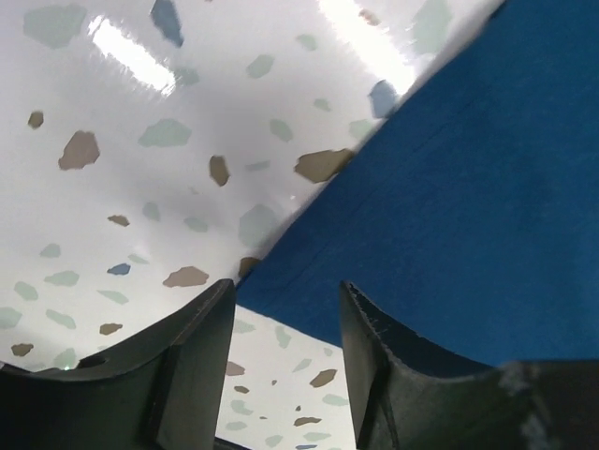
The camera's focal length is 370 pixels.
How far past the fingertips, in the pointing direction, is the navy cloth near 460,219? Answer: Approx. 4.4 cm.
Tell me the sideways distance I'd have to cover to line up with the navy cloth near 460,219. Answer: Right: 8.7 cm.
